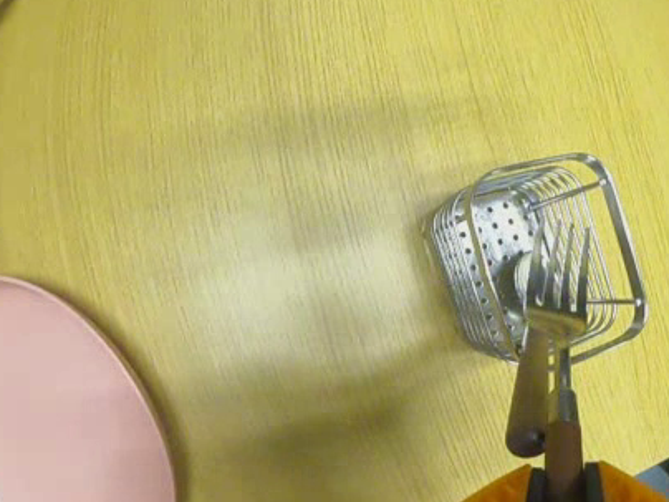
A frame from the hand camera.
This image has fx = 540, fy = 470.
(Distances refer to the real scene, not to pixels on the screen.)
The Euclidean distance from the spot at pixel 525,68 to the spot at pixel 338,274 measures 20.3 centimetres.
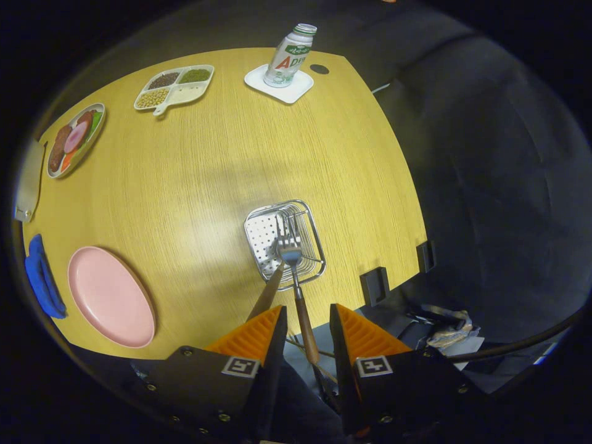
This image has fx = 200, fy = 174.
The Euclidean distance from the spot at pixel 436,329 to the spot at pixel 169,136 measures 153.1 centimetres.
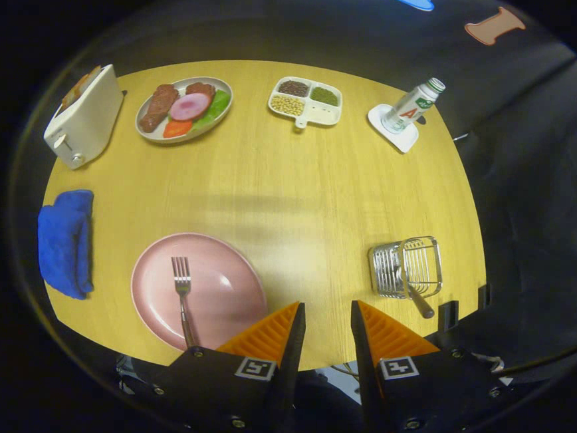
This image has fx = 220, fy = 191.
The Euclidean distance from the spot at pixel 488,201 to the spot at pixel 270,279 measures 87.9 centimetres.
